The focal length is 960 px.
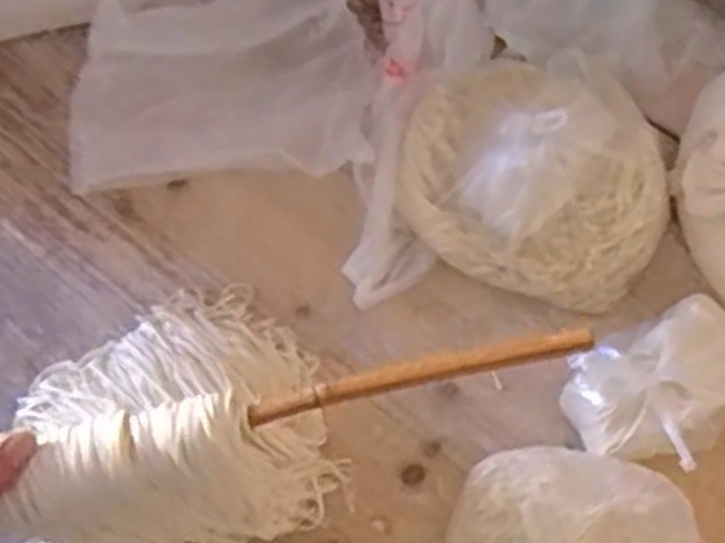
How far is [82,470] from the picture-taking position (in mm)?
557

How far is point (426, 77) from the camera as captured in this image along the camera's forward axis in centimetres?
78.7

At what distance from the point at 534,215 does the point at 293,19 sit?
0.925 ft

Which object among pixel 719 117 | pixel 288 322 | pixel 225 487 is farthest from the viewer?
pixel 288 322

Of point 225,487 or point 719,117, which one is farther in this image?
point 719,117

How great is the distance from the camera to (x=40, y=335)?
0.818 m

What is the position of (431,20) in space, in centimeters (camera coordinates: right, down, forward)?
(5.7, -20.7, 78.1)

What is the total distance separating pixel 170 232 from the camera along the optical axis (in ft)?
2.694

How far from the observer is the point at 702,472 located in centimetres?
70.9

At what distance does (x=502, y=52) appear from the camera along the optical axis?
79.4 centimetres

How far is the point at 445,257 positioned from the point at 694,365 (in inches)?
8.03

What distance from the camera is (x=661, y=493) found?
0.612 meters

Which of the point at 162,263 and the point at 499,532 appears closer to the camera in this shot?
the point at 499,532

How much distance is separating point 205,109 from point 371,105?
0.463 feet

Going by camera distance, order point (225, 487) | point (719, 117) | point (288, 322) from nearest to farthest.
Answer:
point (225, 487)
point (719, 117)
point (288, 322)

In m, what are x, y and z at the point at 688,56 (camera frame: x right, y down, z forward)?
(0.284, -0.188, 0.803)

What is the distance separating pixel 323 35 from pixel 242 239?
0.186 meters

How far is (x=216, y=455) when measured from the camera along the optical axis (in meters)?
0.566

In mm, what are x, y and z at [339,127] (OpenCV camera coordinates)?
(-18, -119, 793)

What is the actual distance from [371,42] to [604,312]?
0.309 metres

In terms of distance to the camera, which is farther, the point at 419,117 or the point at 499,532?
the point at 419,117

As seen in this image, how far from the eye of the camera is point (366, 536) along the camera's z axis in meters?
0.729

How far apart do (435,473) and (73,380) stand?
28.0cm
